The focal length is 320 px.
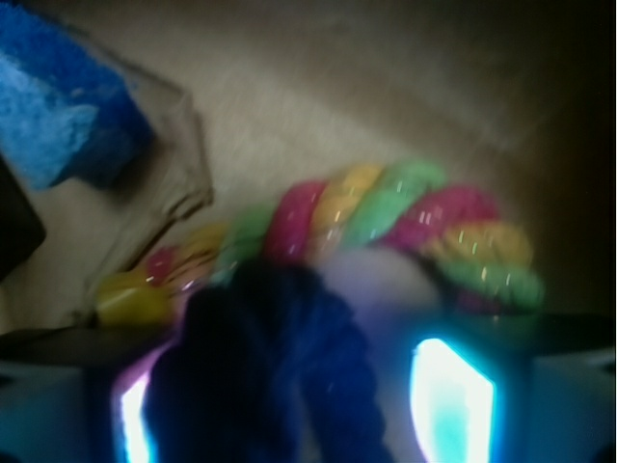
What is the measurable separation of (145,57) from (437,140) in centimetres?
6.8

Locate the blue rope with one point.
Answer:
(265, 371)

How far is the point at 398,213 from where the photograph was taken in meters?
0.064

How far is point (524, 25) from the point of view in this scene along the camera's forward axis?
0.198 ft

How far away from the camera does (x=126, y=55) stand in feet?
0.217

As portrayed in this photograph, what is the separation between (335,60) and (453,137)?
32 millimetres

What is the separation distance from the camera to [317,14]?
0.066 m

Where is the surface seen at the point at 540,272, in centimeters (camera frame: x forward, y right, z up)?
(7.4, 6.1, -0.9)

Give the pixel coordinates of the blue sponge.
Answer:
(62,101)

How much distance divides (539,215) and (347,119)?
52 mm

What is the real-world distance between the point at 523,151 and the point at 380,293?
0.048 meters

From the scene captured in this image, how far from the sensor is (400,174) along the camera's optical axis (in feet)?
0.215

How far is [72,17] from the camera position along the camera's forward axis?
0.065 metres

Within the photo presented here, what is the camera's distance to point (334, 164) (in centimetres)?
7.2

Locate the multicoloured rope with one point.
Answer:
(386, 218)

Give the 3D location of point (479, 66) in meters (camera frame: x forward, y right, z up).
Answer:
(0.067, 0.041, 0.038)

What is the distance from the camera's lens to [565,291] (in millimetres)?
74
